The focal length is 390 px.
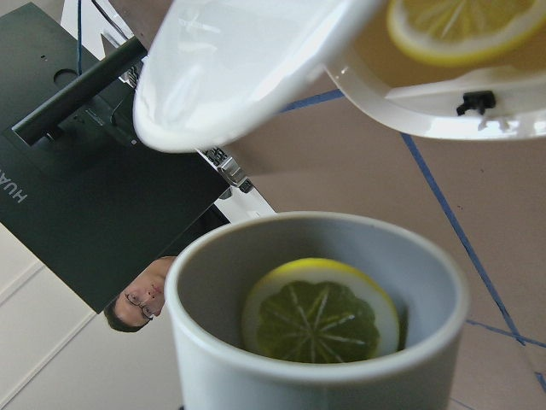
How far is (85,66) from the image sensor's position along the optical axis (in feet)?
2.370

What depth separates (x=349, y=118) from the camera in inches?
16.93

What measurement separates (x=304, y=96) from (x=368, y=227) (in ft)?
1.103

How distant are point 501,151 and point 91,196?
605mm

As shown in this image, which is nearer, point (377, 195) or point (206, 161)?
point (377, 195)

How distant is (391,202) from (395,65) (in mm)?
316

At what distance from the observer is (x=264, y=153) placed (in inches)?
24.90

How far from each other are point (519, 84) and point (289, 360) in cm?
12.6

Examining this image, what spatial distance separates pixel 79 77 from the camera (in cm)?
64.3

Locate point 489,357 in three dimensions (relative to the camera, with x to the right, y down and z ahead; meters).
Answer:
(0.342, 0.244, 0.625)

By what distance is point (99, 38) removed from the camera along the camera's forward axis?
1002 mm

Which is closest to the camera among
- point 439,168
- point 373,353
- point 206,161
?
point 373,353

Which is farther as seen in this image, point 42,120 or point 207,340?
point 42,120

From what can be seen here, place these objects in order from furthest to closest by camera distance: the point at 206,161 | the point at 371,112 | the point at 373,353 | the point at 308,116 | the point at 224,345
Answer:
the point at 206,161
the point at 308,116
the point at 371,112
the point at 373,353
the point at 224,345

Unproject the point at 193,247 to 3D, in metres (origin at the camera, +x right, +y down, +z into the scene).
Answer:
(-0.027, 0.014, 0.130)

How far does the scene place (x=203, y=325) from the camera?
123 millimetres

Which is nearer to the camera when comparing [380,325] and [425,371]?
[425,371]

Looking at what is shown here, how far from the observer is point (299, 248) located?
0.500ft

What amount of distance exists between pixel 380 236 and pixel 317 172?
1.388 ft

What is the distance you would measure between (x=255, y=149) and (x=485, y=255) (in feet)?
1.199

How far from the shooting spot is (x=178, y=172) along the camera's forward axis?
72.9 centimetres

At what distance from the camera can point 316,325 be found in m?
0.120

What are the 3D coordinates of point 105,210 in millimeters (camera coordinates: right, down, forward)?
(-287, 12, 670)
